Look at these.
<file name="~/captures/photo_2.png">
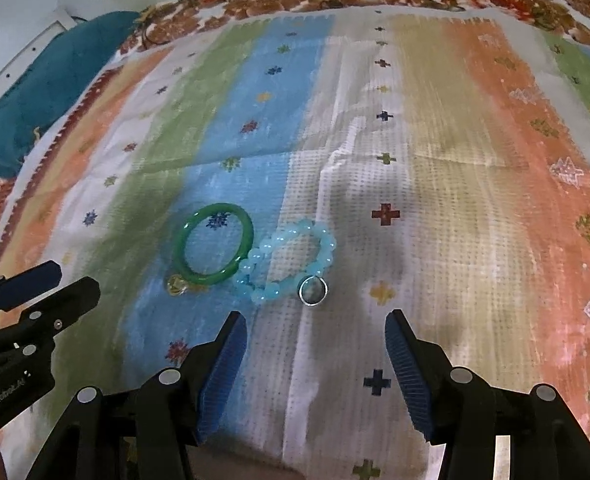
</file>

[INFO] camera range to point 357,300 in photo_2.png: 7.4 in
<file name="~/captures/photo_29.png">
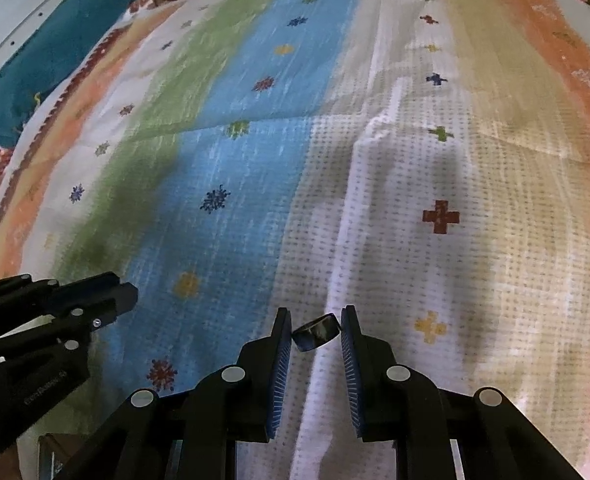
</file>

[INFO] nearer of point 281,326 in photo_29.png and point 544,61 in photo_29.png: point 281,326 in photo_29.png
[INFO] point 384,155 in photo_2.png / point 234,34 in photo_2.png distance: 17.0 in
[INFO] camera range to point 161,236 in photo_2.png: 10.4 in
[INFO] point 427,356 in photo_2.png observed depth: 3.3 in
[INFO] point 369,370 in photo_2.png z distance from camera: 6.5 in
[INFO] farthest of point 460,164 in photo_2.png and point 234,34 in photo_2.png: point 234,34 in photo_2.png
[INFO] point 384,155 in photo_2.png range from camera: 9.4 in
